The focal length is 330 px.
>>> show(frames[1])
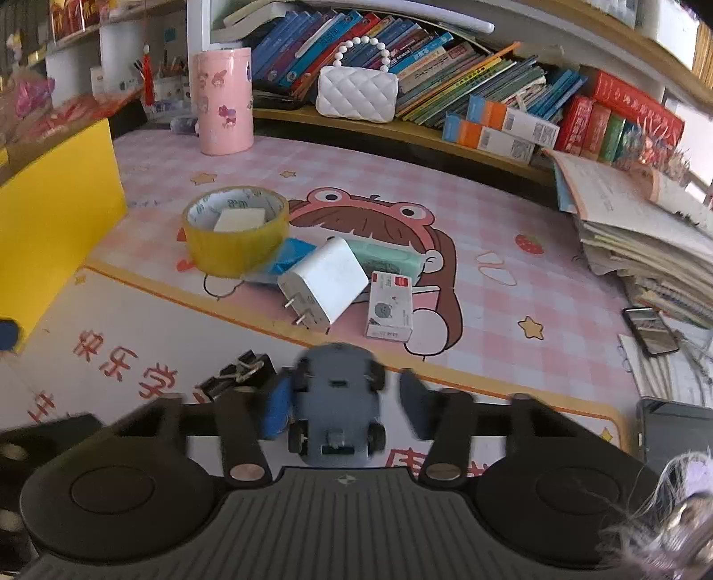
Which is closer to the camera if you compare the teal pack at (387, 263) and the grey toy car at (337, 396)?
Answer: grey toy car
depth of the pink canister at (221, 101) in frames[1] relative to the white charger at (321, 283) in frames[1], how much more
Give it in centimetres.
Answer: 17.1
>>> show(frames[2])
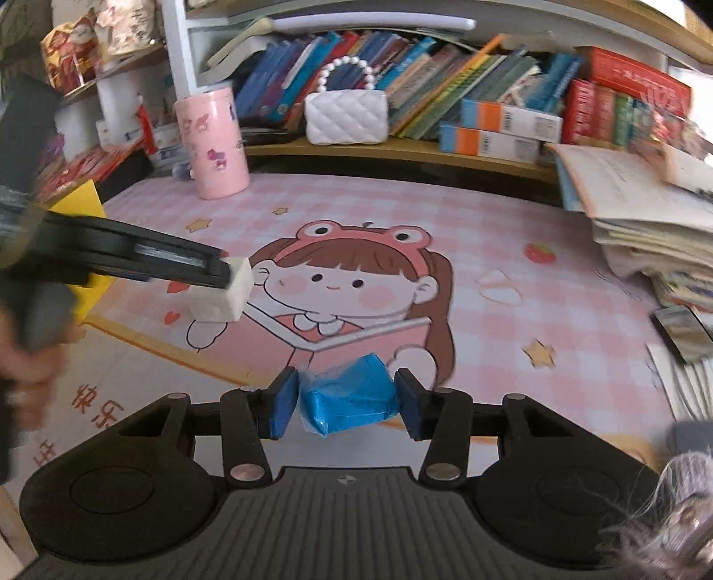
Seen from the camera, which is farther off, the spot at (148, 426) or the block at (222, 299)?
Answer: block at (222, 299)
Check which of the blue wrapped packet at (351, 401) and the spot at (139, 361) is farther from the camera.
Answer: spot at (139, 361)
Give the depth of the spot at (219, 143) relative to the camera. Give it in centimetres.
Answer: 40.9
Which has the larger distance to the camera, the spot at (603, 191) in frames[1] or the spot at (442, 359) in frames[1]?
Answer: spot at (603, 191) in frames[1]
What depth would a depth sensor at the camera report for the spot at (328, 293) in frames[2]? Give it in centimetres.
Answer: 27.2
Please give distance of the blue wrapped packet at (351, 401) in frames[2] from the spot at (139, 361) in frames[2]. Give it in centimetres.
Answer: 19.7
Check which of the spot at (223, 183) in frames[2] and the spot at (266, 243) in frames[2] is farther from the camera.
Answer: spot at (223, 183) in frames[2]
